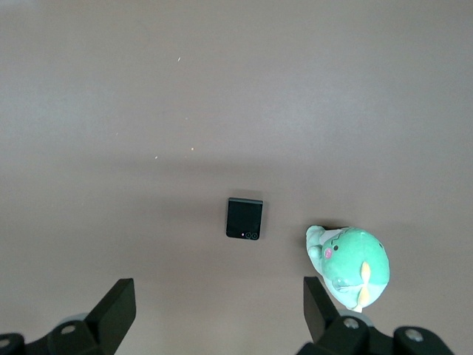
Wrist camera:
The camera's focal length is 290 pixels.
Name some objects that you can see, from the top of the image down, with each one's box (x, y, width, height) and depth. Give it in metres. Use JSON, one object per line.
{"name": "black folded smartphone", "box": [226, 197, 37, 43], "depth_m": 0.592}
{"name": "green plush toy", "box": [306, 226, 83, 86], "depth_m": 0.420}

